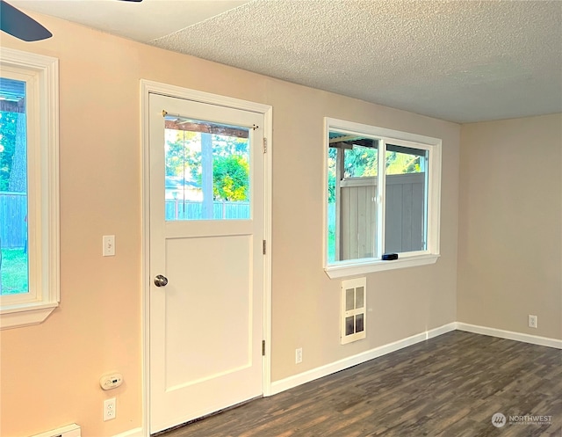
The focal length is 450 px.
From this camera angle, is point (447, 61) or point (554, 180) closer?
point (447, 61)

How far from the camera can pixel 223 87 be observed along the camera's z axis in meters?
2.93

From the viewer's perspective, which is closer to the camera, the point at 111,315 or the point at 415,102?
the point at 111,315

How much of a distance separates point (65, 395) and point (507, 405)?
2.81 metres

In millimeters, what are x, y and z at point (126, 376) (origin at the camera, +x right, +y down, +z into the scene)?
(-868, 890, 2549)

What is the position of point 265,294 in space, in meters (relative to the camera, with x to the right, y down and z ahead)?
(-0.11, 0.54, 3.22)

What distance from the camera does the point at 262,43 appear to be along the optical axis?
8.25 feet

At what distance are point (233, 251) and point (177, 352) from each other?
72 cm

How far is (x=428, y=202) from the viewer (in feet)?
15.8

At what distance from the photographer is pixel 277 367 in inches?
131

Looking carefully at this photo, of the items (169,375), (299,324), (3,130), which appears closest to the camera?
(3,130)

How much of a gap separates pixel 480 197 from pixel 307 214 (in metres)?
2.45

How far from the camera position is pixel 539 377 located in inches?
144

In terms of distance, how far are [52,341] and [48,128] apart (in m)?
1.05

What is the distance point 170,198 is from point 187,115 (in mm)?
513

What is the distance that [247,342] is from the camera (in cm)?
315

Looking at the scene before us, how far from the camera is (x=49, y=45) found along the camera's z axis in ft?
7.25

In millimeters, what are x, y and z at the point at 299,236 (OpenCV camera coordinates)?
(144, 134, 3447)

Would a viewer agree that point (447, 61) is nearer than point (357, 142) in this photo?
Yes

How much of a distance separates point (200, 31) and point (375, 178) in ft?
7.91

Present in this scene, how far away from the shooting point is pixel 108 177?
2.43m

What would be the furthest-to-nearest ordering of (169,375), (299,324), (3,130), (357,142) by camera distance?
(357,142), (299,324), (169,375), (3,130)

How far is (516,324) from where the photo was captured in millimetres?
4727
